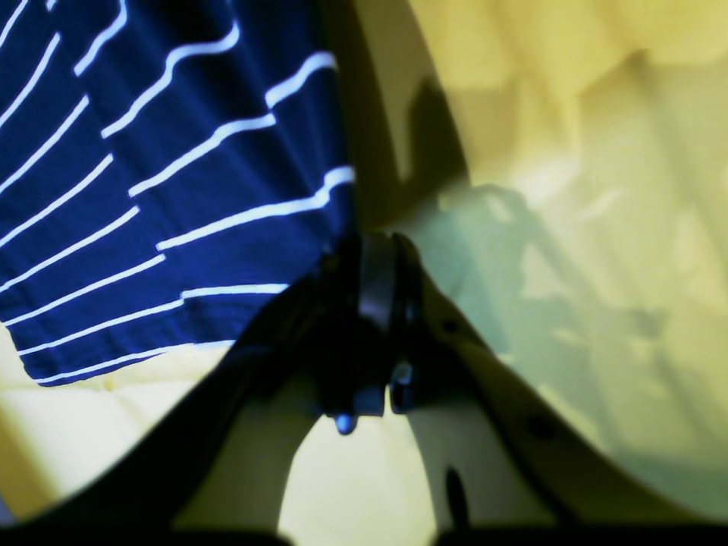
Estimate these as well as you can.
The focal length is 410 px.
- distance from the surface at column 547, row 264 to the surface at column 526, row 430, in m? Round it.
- The segment joining the surface at column 547, row 264 and the surface at column 526, row 430 has a length of 0.13 meters.
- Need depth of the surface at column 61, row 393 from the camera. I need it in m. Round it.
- Looking through the camera, the surface at column 61, row 393 is about 0.35 meters away.
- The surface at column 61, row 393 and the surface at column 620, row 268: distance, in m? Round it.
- A string stretched from the surface at column 61, row 393 to the surface at column 620, row 268 would measure 0.42 meters.
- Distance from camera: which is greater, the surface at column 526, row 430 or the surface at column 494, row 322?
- For the surface at column 526, row 430 versus the surface at column 494, row 322, the deeper object is the surface at column 494, row 322.
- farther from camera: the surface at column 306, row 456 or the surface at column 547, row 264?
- Of the surface at column 306, row 456 and the surface at column 547, row 264, the more remote from the camera is the surface at column 306, row 456.
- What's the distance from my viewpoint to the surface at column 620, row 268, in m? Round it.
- Measured from the camera, the surface at column 620, row 268 is 0.16 meters away.
